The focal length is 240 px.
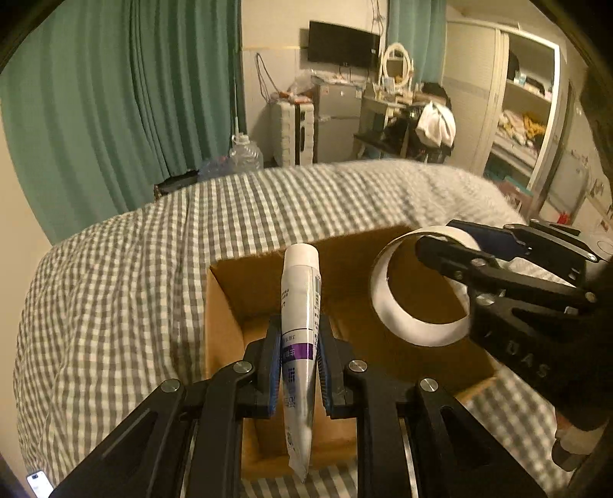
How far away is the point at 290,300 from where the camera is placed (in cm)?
10.7

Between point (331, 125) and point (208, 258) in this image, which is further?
point (331, 125)

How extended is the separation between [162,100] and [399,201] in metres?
2.04

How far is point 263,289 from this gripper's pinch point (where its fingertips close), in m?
0.13

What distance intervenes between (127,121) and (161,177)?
692 millimetres

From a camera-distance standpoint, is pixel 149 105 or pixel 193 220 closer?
pixel 193 220

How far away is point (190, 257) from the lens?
34.6 centimetres

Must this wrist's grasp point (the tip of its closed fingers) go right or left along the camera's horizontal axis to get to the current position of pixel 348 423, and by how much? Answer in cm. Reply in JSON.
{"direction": "right", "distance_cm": 5.0}

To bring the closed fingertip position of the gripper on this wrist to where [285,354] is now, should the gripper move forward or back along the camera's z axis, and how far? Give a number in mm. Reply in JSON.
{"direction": "back", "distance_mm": 34}

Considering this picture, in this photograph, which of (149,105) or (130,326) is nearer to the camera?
(130,326)

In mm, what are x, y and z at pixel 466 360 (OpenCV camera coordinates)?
(153, 90, 163)

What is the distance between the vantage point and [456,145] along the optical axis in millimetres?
2052

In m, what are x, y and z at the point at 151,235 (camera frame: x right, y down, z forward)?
(-0.265, -0.048, 0.359)

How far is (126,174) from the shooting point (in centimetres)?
117.6

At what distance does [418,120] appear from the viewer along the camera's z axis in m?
1.11

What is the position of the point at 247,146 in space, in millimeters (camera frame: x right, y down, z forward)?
(-368, -807, 1486)

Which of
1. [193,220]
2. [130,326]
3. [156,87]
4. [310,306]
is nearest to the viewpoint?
[310,306]

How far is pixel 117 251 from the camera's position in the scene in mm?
321

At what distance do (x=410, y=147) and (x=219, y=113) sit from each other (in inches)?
61.87

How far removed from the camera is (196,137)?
1.74m

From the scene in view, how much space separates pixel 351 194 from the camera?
0.44 meters

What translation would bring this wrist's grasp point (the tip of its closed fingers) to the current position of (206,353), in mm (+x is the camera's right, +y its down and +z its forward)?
(-69, 33, 24)

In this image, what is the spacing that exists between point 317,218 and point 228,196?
0.621 ft

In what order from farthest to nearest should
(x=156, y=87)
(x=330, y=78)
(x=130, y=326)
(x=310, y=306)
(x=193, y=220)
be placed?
(x=330, y=78), (x=156, y=87), (x=193, y=220), (x=130, y=326), (x=310, y=306)

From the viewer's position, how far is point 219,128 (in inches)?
69.33

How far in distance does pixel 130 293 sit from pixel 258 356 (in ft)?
0.97

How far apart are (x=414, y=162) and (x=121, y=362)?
77.0 centimetres
